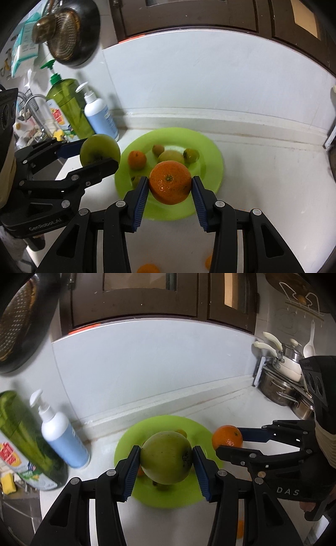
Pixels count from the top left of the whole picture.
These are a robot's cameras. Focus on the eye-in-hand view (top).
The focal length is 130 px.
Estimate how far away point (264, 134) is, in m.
0.279
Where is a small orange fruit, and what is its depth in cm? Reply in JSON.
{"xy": [137, 159], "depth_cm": 24.9}
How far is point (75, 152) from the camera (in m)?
0.131
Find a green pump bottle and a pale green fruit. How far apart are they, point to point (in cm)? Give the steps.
Green pump bottle: at (67, 107), depth ≈ 23.6 cm
Pale green fruit: at (171, 156), depth ≈ 22.7 cm
Offset in the image plane ≈ 27.9 cm
Depth offset = 23.6 − 22.7 = 0.9 cm
Distance = √(offset in the image plane² + depth offset²) = √(27.9² + 0.9²) = 27.9 cm
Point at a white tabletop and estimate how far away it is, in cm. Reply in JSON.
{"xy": [262, 168], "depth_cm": 22.9}
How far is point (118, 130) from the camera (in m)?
0.388
